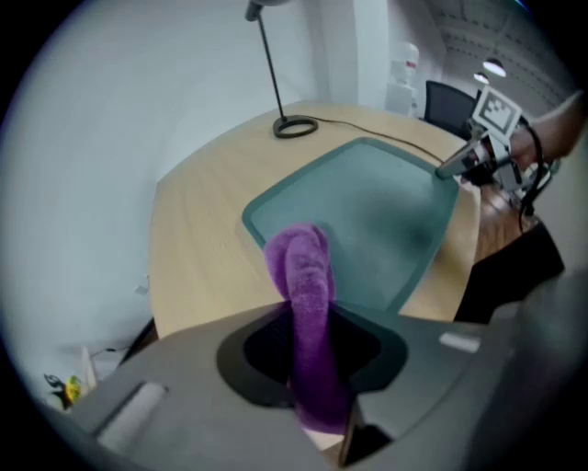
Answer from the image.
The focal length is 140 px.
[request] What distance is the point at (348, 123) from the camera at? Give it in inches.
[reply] 13.7
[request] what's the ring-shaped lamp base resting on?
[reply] the wooden table
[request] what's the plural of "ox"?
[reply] oxen
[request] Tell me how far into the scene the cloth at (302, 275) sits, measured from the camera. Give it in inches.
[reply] 4.0
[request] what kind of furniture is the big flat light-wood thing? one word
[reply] Table
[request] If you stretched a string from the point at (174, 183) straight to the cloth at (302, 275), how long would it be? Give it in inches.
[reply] 20.5
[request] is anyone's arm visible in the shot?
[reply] yes, on the right side
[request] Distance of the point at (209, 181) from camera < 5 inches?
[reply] No
